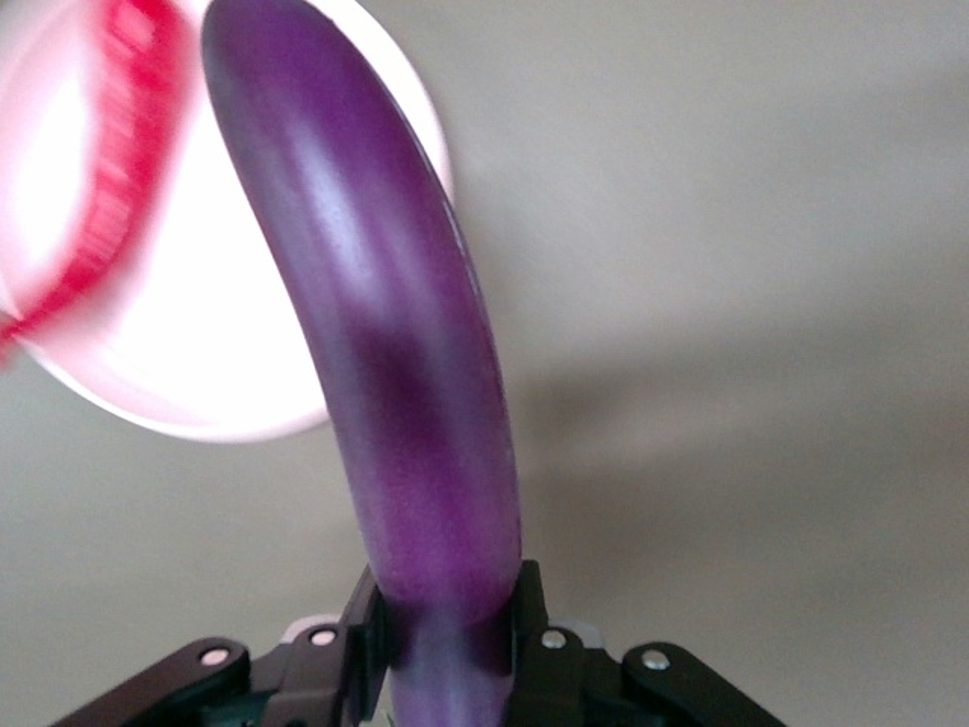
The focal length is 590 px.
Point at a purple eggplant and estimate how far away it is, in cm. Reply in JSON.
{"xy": [341, 185], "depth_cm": 9.9}
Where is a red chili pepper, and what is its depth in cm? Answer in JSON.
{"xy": [143, 34], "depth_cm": 22.7}
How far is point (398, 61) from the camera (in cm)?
23.4
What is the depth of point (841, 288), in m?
0.257
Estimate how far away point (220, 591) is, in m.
0.284
